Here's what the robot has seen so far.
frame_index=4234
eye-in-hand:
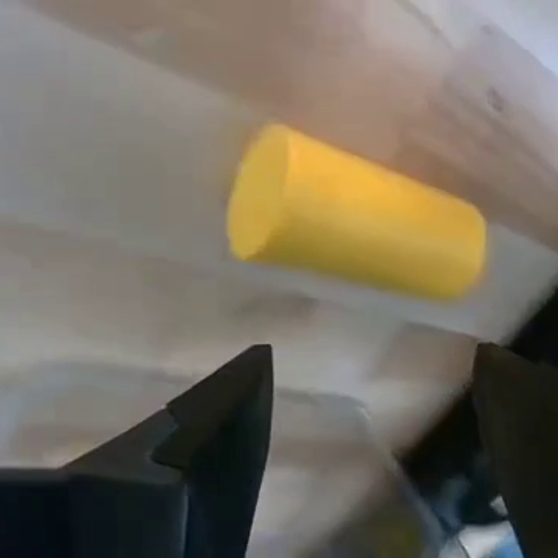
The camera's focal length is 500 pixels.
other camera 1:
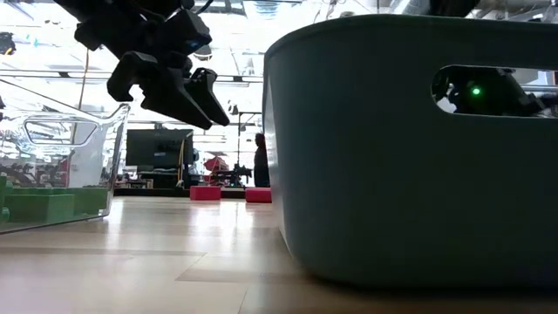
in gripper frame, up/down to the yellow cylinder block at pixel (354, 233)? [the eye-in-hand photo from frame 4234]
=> 2.7 cm up
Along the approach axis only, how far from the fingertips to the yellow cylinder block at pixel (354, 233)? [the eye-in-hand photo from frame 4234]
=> ~1.1 cm
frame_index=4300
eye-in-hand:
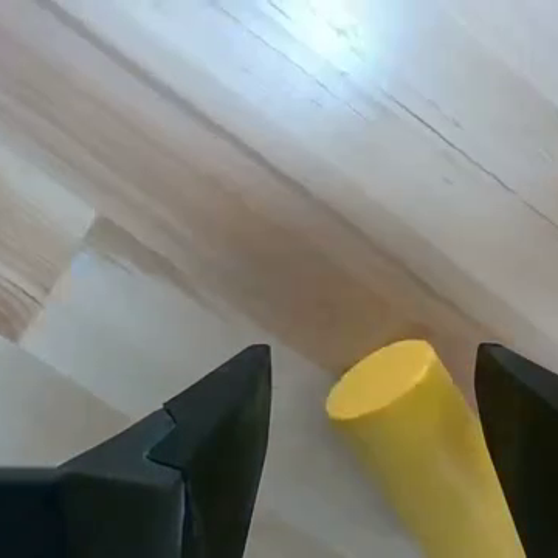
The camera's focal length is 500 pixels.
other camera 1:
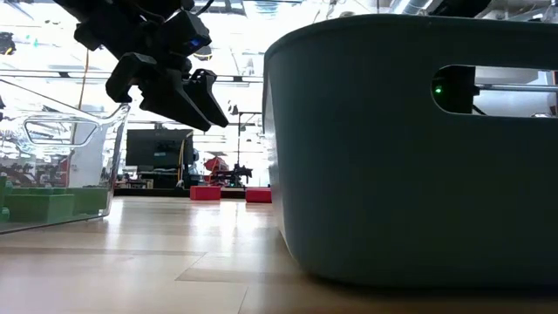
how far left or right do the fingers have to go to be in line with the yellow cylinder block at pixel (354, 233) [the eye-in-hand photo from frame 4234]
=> 0.4 cm left
